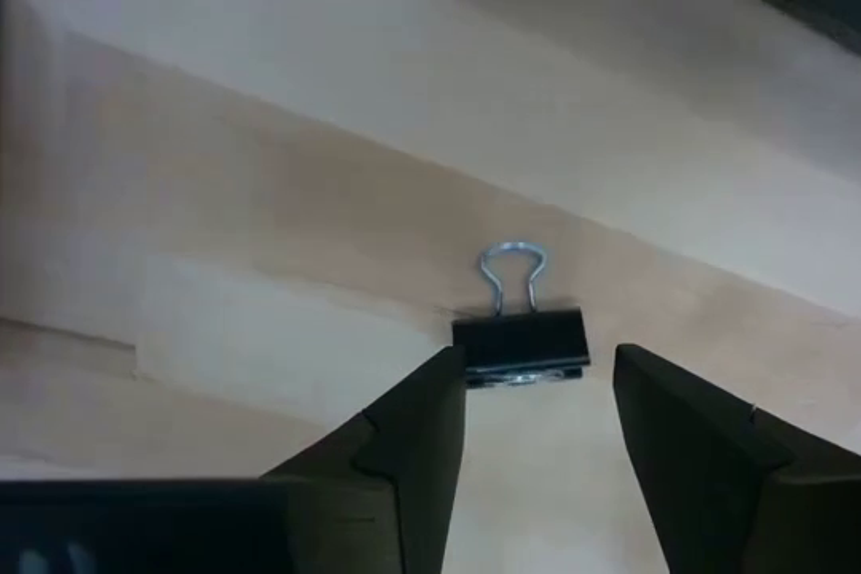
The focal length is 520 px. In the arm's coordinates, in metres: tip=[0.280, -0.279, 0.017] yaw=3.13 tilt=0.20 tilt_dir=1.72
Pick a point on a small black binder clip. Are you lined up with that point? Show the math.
Small black binder clip: at (520, 346)
Spot straight below the gripper: (545, 316)
Gap right in the picture ~ -0.007 m
Gap up in the picture ~ -0.007 m
Picture right, in the arm's axes = (cos(yaw), sin(yaw)) = (cos(3.13), sin(3.13)) = (-1.000, 0.012)
Picture up, in the arm's axes = (-sin(yaw), cos(yaw)) = (-0.012, -1.000)
Move = gap right * picture right + gap up * picture up = -0.007 * (-1.000, 0.012) + (-0.007) * (-0.012, -1.000) = (0.007, 0.007) m
New position = tip + move = (0.280, -0.279) + (0.007, 0.007) = (0.287, -0.272) m
Length of the move = sqrt(0.007**2 + 0.007**2) = 0.010 m
Lined up (within 0.02 m)? 0.010 < 0.02, so yes
